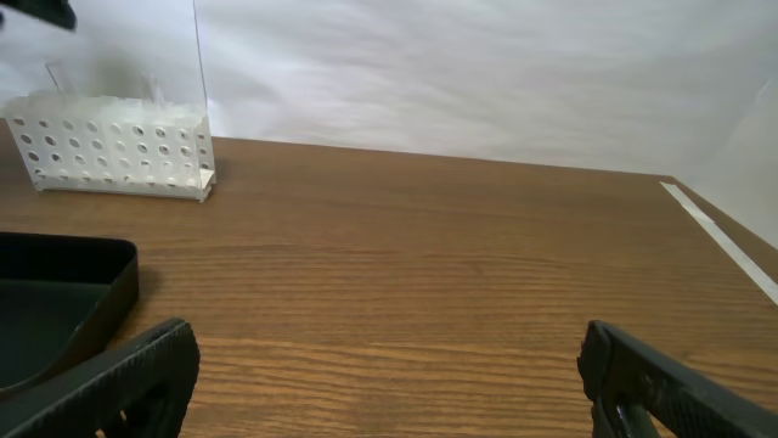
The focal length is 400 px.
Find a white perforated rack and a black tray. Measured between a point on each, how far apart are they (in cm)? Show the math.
White perforated rack: pixel (114, 145), depth: about 41.1 cm
Black tray: pixel (68, 275), depth: about 32.0 cm
Offset in the image plane: about 12.7 cm
Depth offset = 41.1 - 32.0 = 9.1 cm
Distance = sqrt(offset in the image plane^2 + depth offset^2) = sqrt(12.7^2 + 9.1^2) = 15.6 cm
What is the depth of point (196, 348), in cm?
9.4
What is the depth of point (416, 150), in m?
0.635
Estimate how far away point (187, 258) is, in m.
0.366
